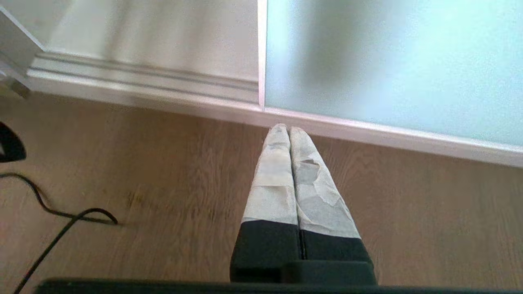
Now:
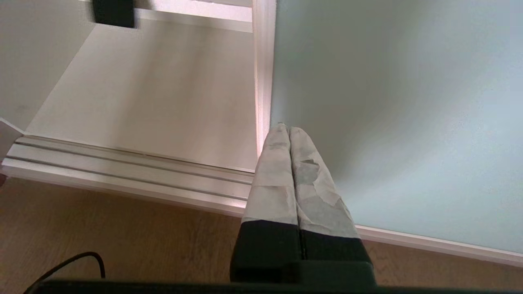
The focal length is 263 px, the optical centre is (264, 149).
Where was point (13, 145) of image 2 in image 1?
[35, 58]
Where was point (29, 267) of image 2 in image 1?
[58, 160]
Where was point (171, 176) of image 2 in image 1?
[179, 83]
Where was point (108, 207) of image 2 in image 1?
[123, 114]
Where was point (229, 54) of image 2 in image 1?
out of view
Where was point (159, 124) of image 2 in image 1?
[168, 40]
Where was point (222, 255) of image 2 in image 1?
[226, 151]
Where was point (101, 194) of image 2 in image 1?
[116, 104]
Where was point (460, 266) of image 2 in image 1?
[436, 161]
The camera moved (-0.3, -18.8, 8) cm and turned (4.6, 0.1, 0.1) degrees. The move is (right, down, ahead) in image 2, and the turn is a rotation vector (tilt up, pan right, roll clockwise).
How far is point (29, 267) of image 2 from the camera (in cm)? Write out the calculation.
Same point in image 1: (58, 160)
Lens distortion: small
Corrected for the turn = (58, 160) rotated by (-4.6, -0.1, -0.1) degrees = (56, 182)
Parallax in y = 182 − 267 = -85 px
Pixels from centre = 182 − 149 = 33 px
Depth = (focal length × move down − pixels from centre × move ahead) / parallax = (263 × (-18.8) − 33 × 8) / (-85) = (-4944.4 − 264) / (-85) = -5208.4 / (-85) = 61.3 cm
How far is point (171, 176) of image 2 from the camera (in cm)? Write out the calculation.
Same point in image 1: (179, 83)
Lens distortion: small
Corrected for the turn = (179, 83) rotated by (-4.6, -0.1, -0.1) degrees = (180, 105)
Parallax in y = 105 − 176 = -71 px
Pixels from centre = 105 − 149 = -44 px
Depth = (focal length × move down − pixels from centre × move ahead) / parallax = (263 × (-18.8) − (-44) × 8) / (-71) = (-4944.4 − (-352)) / (-71) = -4592.4 / (-71) = 64.7 cm
